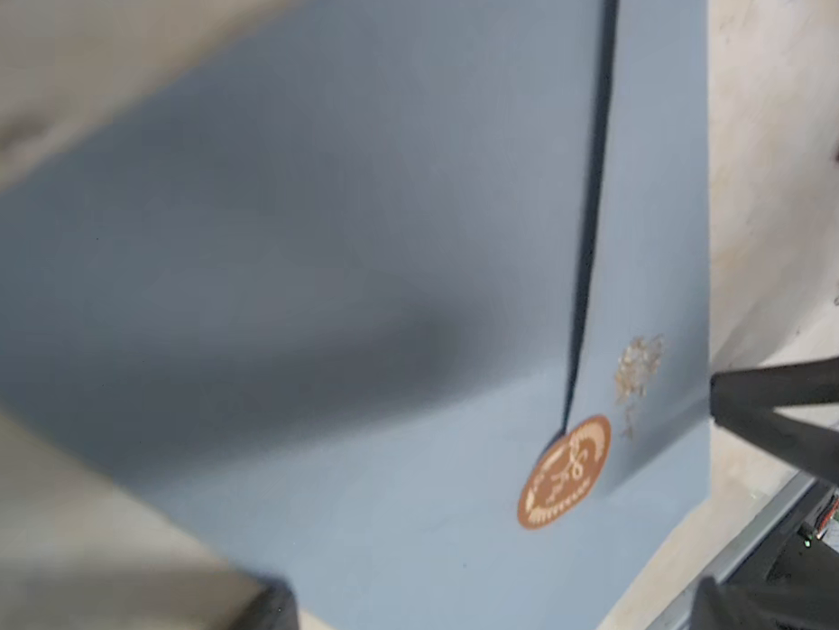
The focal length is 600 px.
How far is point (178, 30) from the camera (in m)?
0.053
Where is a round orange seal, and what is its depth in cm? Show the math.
Position in the image: (564, 474)
Opposite edges: (519, 520), (610, 429)
Span in the image = √((610 - 519)² + (520 - 429)²) = 129 px
Real span ≈ 3.1 cm
Depth = focal length × real span / span in the image = 600 × 3.1 / 129 = 14.4 cm
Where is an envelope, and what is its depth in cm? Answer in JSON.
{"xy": [360, 271], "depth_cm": 7.8}
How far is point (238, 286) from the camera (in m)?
0.067
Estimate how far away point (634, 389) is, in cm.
15.2
